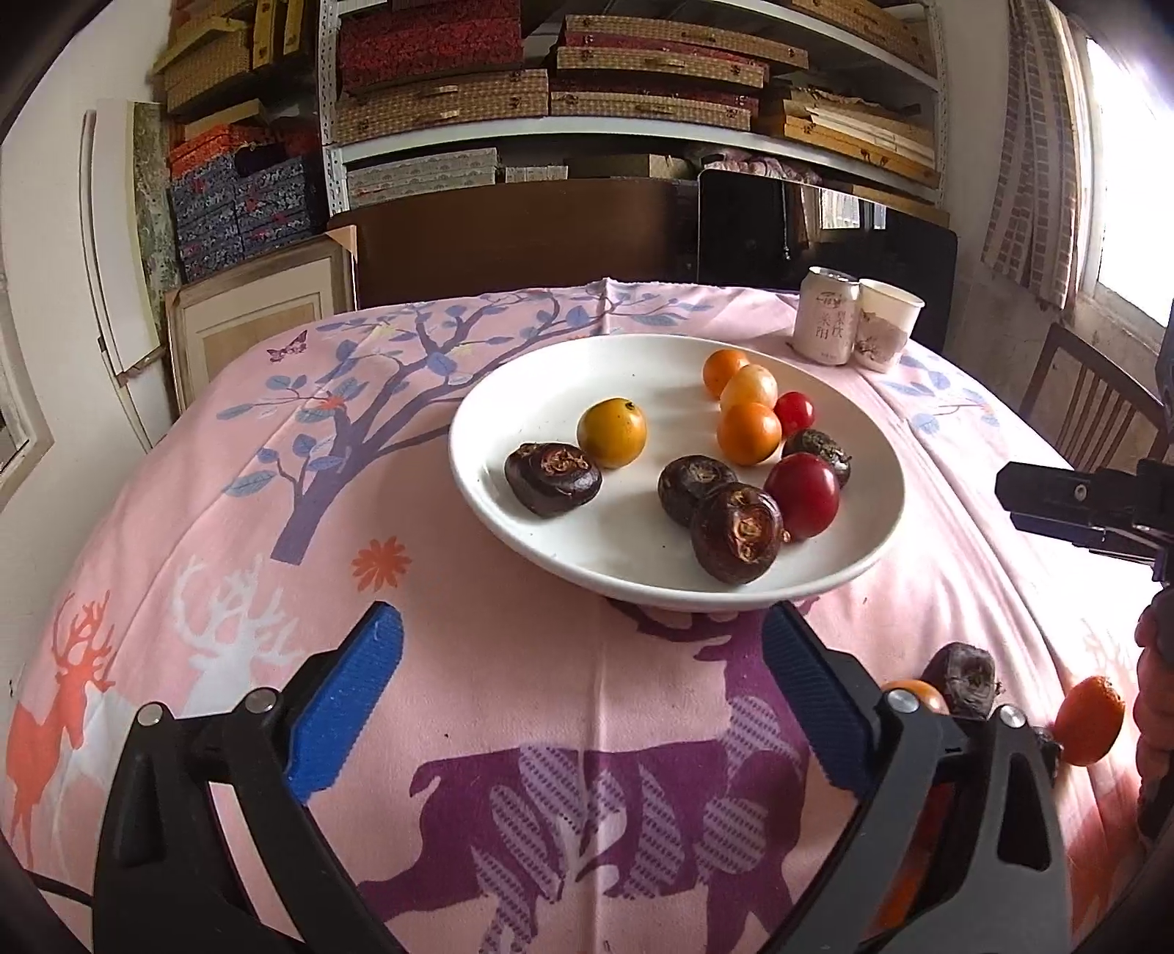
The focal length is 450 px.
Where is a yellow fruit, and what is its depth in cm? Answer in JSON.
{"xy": [611, 431], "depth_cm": 23.0}
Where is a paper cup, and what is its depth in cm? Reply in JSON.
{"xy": [886, 325], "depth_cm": 35.0}
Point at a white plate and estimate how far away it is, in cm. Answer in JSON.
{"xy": [514, 368], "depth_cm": 29.3}
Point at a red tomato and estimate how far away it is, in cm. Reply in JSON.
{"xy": [802, 494], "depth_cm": 18.9}
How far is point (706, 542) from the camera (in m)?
0.177
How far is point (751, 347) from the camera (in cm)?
41.2
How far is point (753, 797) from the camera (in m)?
0.120
